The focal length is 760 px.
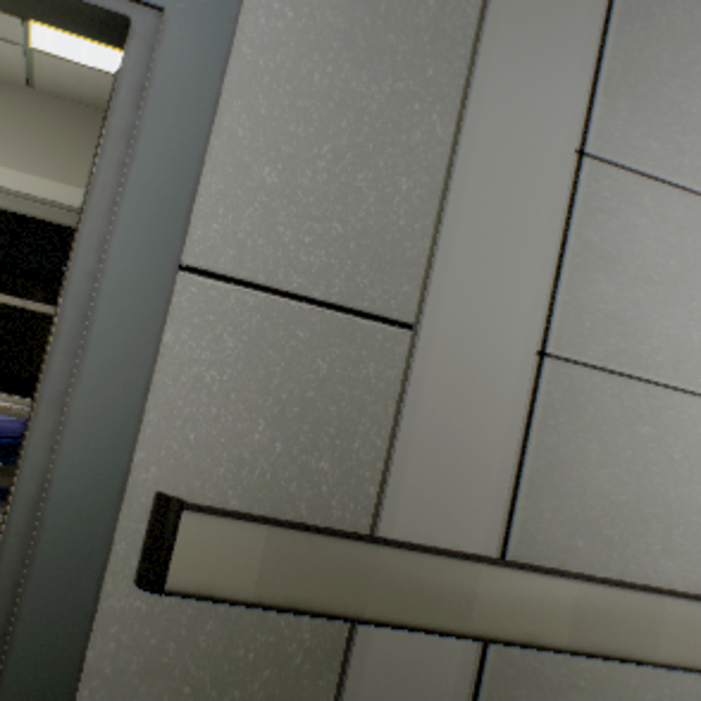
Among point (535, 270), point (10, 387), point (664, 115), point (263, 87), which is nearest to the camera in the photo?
point (263, 87)

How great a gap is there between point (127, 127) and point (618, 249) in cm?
119

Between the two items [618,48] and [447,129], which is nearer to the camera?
[447,129]

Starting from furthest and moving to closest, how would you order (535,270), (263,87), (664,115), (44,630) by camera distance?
1. (664,115)
2. (535,270)
3. (263,87)
4. (44,630)

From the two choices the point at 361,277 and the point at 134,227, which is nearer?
the point at 134,227

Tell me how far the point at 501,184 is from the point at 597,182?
28cm

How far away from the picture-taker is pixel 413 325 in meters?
1.71

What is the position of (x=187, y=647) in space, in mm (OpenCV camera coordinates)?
(-336, 595, 1547)

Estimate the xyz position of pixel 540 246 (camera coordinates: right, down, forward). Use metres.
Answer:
(0.42, -0.24, 1.80)

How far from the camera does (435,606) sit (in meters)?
1.70

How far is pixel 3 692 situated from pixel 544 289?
1.40 meters

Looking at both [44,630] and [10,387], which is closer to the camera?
[44,630]

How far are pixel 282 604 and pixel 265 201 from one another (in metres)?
0.83

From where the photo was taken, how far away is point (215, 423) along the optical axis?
1554mm

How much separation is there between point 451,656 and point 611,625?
40cm

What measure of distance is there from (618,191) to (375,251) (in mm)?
651

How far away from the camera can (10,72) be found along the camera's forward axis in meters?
5.58

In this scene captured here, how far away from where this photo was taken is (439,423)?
1.72 m

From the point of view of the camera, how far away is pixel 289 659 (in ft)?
5.35

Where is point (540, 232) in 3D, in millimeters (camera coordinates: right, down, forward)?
(424, -276, 1799)

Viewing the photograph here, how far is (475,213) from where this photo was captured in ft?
5.69

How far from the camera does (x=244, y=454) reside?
158 cm

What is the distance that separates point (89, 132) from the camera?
240 inches
